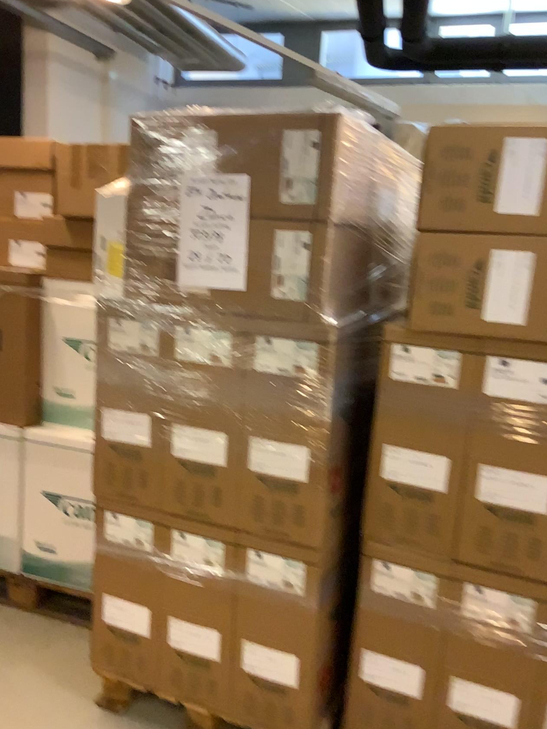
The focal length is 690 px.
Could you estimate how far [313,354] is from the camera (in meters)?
1.83

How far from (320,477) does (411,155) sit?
89cm

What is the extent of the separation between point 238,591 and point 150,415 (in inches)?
22.7

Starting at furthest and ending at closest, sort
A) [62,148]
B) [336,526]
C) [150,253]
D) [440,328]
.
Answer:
1. [62,148]
2. [336,526]
3. [150,253]
4. [440,328]

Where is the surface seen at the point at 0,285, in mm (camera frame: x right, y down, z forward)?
(-1073, -310, 2731)

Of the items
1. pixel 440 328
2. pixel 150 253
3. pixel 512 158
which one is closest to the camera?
pixel 512 158

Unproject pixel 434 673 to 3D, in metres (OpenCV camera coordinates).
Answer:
(0.46, 0.88, 1.96)

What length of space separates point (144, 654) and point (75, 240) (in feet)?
4.95

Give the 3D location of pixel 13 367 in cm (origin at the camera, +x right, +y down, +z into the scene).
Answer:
(-104, 1, 278)

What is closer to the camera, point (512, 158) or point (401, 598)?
point (512, 158)

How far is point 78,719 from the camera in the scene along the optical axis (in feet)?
7.32

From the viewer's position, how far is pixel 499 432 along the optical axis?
1.79 m

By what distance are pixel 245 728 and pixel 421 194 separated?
1721 mm

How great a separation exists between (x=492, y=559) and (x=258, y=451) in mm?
689

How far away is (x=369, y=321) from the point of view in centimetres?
205

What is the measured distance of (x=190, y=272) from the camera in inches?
75.4

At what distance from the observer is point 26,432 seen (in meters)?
2.76

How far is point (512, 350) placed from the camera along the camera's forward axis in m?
1.74

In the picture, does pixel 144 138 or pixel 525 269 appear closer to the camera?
pixel 525 269

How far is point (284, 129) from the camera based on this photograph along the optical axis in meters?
1.76

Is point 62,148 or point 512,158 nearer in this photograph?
point 512,158

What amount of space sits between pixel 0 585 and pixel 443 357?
216cm

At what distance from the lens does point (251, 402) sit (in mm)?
1902
